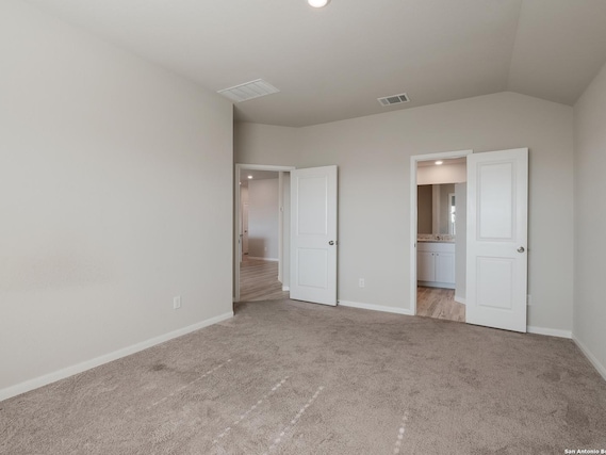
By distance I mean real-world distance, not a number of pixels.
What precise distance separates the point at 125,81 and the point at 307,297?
11.5 ft

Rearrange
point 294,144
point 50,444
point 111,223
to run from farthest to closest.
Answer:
point 294,144
point 111,223
point 50,444

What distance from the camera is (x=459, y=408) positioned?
1971 millimetres

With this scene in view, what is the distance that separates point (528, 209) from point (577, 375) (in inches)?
67.1

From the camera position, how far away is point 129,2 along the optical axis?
2260 millimetres

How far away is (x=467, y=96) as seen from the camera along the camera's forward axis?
12.1ft

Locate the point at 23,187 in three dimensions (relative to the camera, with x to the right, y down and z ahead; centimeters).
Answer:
(-193, -28, 227)

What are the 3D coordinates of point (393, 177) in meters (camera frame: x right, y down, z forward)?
(1.24, -0.68, 4.24)

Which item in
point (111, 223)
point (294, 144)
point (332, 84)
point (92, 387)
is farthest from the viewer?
point (294, 144)

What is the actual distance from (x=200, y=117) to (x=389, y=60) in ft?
6.87

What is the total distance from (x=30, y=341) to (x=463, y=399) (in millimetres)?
3033

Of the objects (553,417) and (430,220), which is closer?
(553,417)

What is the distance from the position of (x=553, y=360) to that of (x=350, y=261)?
99.3 inches

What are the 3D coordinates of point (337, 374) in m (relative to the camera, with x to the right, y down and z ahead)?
(0.27, 1.15, 2.47)

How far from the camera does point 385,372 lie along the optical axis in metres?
2.49

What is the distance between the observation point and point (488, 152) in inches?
137

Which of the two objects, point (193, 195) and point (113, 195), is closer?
point (113, 195)

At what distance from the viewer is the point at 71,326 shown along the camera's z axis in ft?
8.31

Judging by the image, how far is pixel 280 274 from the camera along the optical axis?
6237 mm

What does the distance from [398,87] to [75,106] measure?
3068mm

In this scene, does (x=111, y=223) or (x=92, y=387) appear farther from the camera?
(x=111, y=223)

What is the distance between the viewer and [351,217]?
4.58 meters

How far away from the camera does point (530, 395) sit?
210cm
